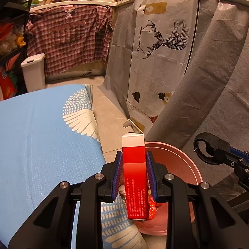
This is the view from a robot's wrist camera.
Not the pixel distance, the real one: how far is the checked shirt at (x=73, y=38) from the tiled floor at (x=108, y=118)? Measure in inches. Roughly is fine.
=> 31 inches.
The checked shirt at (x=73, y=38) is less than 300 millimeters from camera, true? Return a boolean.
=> False
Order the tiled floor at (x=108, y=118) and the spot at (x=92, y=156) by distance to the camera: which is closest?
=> The spot at (x=92, y=156).
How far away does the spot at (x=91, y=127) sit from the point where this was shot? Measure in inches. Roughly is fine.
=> 11 inches.
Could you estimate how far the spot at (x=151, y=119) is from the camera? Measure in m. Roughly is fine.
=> 0.56 meters.
